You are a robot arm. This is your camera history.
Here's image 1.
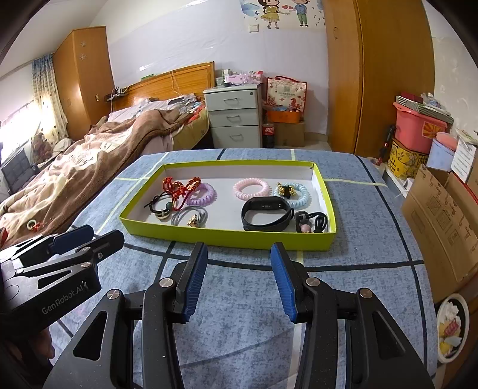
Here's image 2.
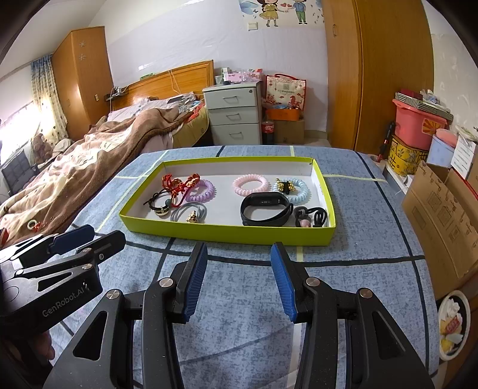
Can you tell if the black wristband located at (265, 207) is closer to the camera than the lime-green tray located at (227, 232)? no
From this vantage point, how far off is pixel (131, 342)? 0.052 metres
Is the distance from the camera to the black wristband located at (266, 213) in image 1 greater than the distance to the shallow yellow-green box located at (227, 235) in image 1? yes
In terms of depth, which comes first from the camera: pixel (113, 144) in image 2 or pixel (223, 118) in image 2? pixel (113, 144) in image 2
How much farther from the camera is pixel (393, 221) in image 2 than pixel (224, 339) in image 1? 0.062 metres
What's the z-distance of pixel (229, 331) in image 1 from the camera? 0.135 metres
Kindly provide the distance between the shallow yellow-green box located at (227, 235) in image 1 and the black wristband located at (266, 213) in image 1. 0.072 metres
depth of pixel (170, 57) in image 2 1.386 metres
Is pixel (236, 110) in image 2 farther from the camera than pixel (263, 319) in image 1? yes
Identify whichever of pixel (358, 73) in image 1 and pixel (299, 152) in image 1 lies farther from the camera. pixel (358, 73) in image 1
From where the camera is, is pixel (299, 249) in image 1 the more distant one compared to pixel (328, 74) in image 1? no
